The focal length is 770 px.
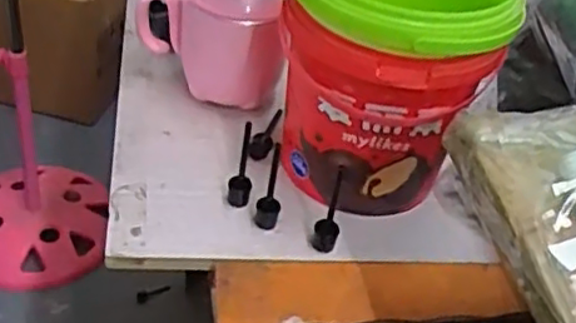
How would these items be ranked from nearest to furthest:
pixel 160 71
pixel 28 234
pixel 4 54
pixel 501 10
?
pixel 501 10, pixel 160 71, pixel 4 54, pixel 28 234

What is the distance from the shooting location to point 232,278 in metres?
0.447

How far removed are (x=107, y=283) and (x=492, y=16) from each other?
1.027 metres

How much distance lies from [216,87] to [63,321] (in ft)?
2.764

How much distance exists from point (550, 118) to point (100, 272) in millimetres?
1062

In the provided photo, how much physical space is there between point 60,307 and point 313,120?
37.21 inches

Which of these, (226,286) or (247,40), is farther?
(247,40)

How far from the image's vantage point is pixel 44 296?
1.290 metres

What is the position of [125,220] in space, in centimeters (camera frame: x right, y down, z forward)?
(-10.0, 3.7, 47.0)

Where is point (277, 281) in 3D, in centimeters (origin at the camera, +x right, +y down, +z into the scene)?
(-0.6, 6.9, 44.9)

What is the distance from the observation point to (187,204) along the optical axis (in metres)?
0.487

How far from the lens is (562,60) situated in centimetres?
44.1

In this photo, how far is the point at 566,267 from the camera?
0.963 feet

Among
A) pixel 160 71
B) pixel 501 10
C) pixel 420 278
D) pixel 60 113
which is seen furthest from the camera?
pixel 60 113

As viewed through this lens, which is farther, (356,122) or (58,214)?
(58,214)

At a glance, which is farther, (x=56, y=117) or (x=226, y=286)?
(x=56, y=117)

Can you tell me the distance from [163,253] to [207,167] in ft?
0.259

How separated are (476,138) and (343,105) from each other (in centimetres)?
11.0

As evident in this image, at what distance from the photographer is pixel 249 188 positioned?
48.9cm

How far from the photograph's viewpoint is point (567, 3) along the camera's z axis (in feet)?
1.385

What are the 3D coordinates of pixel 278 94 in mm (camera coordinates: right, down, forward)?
(-7, -48, 548)

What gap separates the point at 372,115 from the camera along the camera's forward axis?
1.449ft

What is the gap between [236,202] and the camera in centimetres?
48.9
